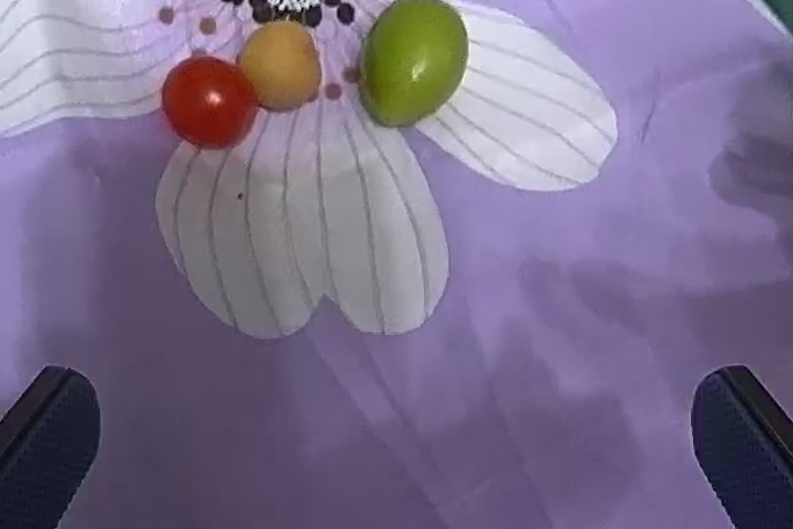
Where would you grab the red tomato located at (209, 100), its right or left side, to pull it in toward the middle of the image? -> right
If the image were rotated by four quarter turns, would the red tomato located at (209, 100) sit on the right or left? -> left
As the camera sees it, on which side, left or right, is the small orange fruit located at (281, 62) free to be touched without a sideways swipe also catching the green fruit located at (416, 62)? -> left
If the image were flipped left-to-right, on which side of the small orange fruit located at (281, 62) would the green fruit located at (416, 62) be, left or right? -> left
